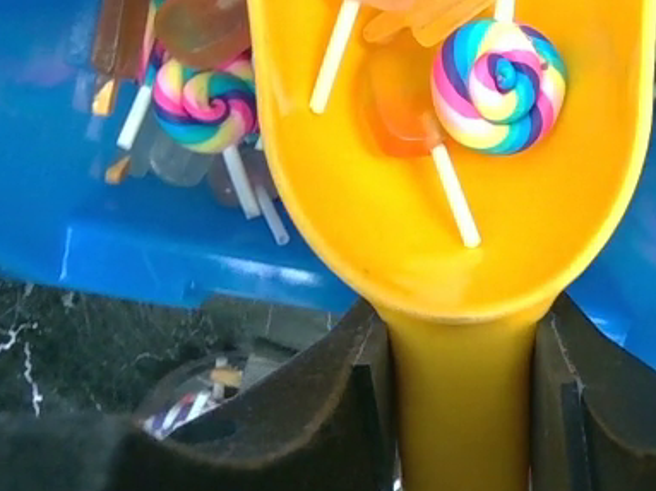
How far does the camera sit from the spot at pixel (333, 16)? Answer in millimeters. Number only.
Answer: 123
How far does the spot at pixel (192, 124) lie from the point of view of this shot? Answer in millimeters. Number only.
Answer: 173
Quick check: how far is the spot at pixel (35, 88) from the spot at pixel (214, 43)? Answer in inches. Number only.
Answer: 1.6
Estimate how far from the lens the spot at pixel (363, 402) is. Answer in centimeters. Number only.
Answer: 9.7
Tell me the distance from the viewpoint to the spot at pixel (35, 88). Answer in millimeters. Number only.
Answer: 144
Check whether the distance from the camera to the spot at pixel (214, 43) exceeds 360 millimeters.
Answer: no
